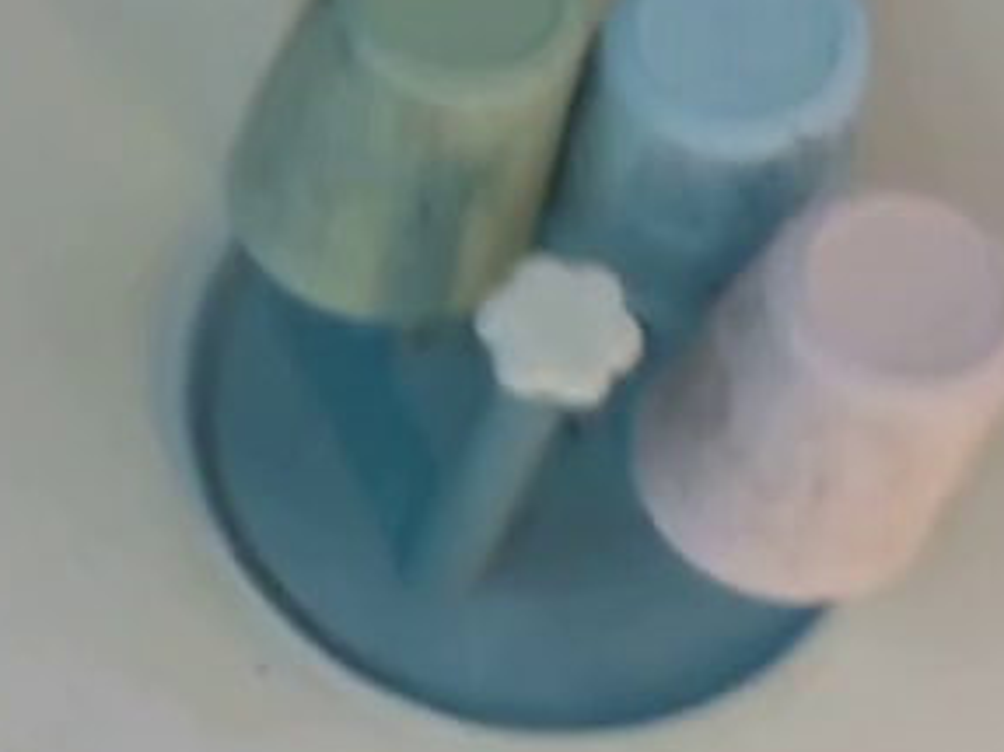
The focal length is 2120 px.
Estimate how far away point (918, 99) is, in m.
0.639
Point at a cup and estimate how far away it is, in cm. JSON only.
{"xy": [834, 400], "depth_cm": 43.2}
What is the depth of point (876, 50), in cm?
64.3
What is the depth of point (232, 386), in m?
0.555
